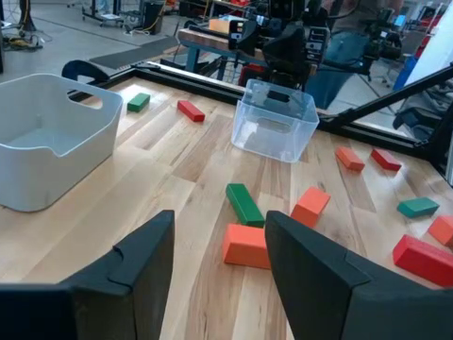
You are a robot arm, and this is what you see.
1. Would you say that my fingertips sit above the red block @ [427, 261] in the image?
Yes.
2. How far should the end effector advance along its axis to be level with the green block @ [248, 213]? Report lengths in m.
It's 0.230 m.
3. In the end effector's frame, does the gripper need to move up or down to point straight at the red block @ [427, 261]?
For pointing at the red block @ [427, 261], the required vertical shift in the gripper frame is down.
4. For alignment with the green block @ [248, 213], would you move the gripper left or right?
Right!
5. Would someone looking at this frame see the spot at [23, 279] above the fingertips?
No.
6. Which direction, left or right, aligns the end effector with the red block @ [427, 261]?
Confirmed: right.
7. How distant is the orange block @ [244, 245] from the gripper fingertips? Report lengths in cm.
20.0 cm away.
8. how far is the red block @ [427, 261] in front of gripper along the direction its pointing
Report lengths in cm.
Approx. 19.3 cm.
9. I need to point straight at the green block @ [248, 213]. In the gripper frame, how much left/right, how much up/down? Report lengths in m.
Shift 0.050 m to the right and 0.115 m down.
